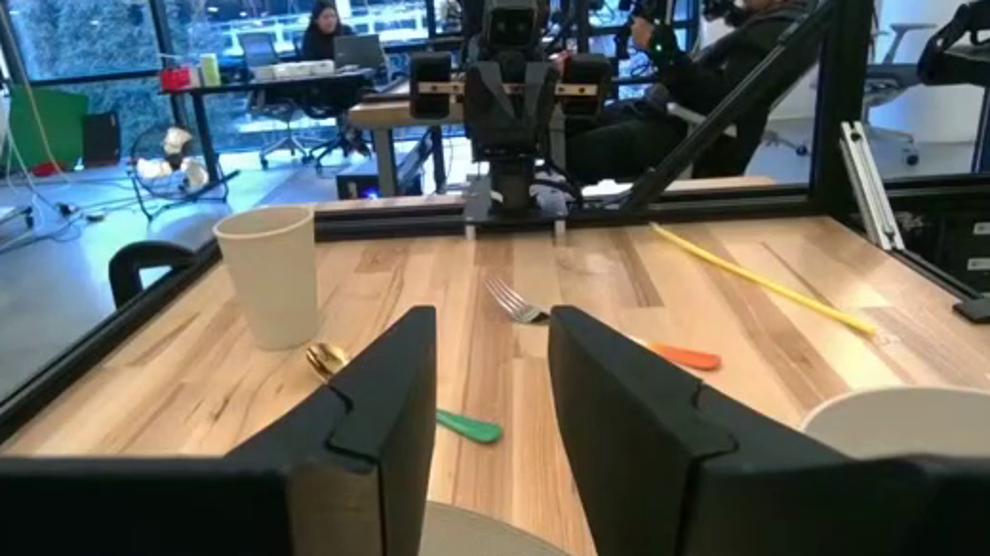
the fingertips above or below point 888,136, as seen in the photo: below
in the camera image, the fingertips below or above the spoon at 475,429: above
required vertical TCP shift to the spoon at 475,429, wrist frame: 8.0 inches down
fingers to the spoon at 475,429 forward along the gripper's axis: 9.3 inches
